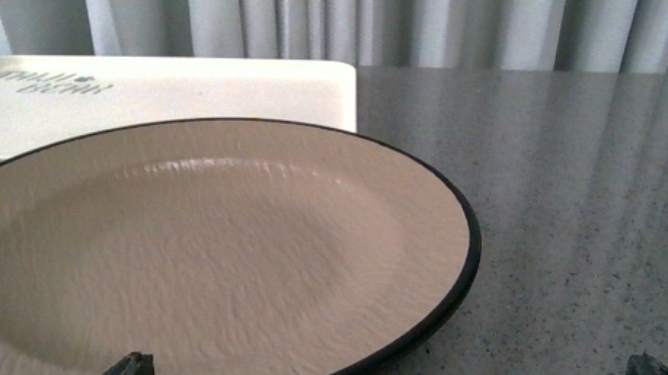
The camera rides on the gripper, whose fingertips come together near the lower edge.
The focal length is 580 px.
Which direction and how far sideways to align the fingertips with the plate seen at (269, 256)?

Left: 3.6 centimetres.

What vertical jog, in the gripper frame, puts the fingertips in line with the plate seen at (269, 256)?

Down: 6.6 centimetres.

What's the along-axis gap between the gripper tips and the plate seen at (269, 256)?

14.6 centimetres.

